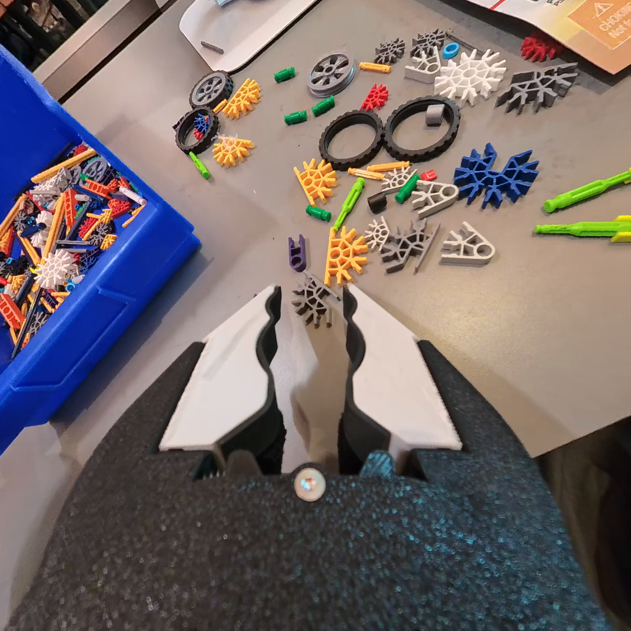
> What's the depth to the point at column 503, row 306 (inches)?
5.0 inches
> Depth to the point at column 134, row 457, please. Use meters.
0.060 meters
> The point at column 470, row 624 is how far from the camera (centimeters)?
3.6 centimeters
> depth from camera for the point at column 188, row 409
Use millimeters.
70 millimeters
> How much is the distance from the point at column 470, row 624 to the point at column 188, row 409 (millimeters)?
67 millimeters
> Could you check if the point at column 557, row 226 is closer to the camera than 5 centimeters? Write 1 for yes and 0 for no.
0
